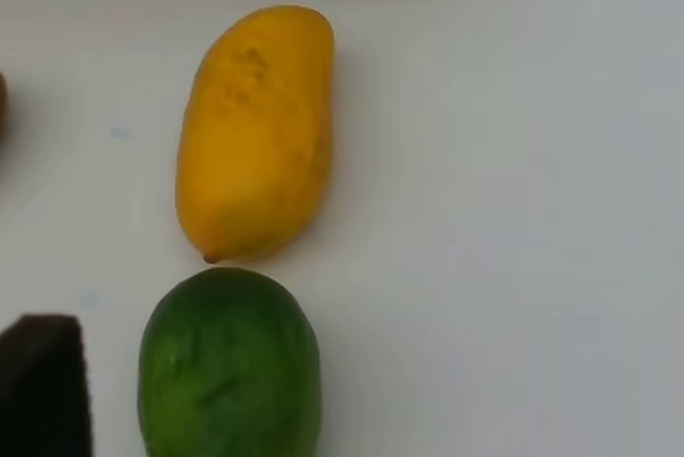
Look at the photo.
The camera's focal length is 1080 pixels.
Hey, how wide's the mango, in cm? Digits only.
5.8
